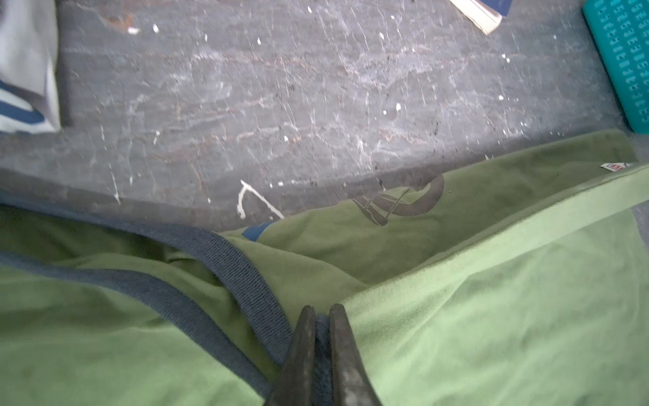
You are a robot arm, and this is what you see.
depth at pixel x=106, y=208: 0.14 m
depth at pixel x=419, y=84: 0.23 m
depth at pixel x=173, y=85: 0.17 m
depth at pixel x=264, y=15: 0.20 m
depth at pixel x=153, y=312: 0.13 m
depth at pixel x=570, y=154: 0.26 m
